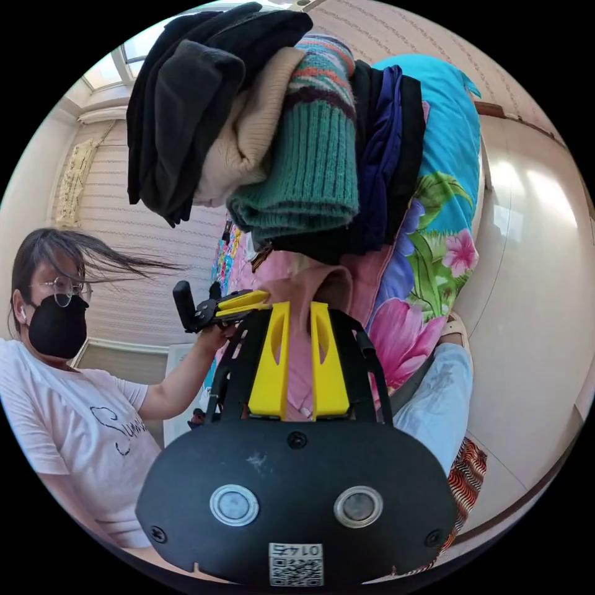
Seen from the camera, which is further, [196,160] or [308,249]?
[308,249]

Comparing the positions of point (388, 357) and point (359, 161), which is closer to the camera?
point (359, 161)

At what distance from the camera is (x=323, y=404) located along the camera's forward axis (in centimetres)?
6.0

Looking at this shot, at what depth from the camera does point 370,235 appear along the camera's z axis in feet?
0.492

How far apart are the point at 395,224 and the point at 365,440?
0.176 m

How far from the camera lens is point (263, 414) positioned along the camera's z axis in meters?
0.058

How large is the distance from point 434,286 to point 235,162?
0.246 meters

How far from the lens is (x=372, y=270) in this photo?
19.5 cm

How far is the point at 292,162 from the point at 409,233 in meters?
0.143

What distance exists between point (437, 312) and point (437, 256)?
70mm

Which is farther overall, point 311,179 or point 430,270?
point 430,270

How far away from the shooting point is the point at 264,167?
0.143 metres

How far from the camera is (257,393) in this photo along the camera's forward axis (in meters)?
0.064

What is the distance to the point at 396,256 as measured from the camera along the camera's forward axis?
0.175m

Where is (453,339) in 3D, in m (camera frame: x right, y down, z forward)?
(0.500, 0.113, 0.423)

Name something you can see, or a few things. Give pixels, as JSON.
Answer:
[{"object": "person", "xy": [67, 422]}, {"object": "pink long sleeve", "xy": [328, 284]}]

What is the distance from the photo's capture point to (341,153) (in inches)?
3.87

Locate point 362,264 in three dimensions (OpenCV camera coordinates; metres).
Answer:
(0.079, -0.048, 0.203)
